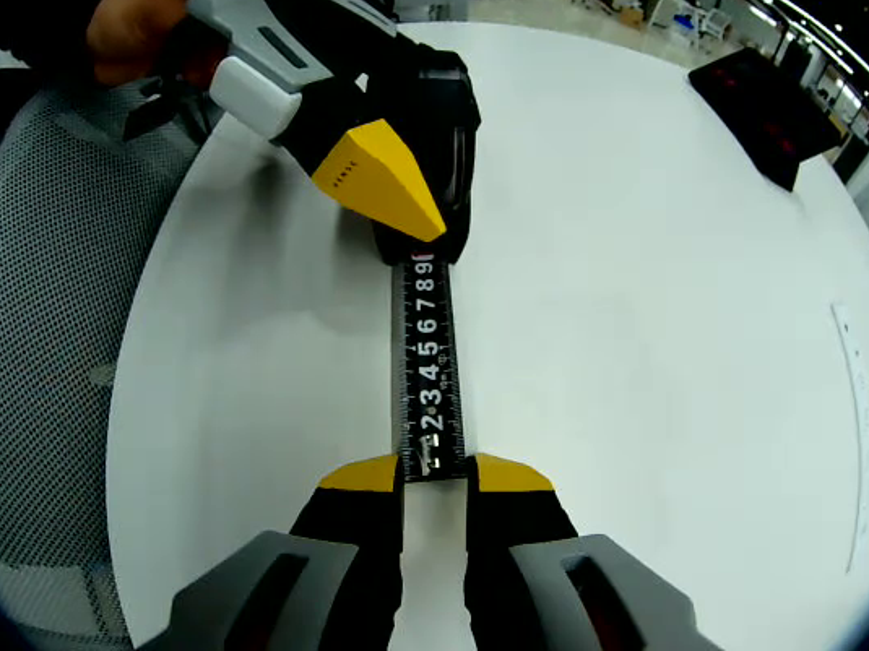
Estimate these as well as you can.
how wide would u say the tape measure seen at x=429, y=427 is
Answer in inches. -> 1.0 inches
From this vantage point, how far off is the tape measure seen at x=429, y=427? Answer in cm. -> 11.9 centimeters
